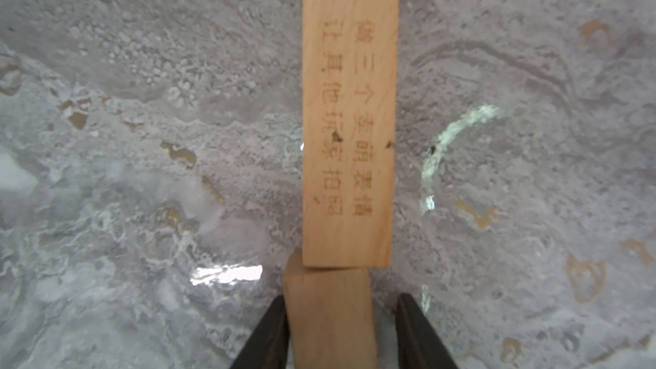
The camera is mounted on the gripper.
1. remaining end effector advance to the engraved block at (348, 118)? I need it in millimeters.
Moving straight along its axis, the tool tip reaches the level of the engraved block at (348, 118) after 9 millimeters.
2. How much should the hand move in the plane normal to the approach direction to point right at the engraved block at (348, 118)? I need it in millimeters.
Aligning the claw with the engraved block at (348, 118) in the gripper frame takes 2 millimeters to the right and 60 millimeters up.
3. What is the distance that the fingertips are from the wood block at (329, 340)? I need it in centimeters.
The distance separating the wood block at (329, 340) from the fingertips is 1.4 centimeters.
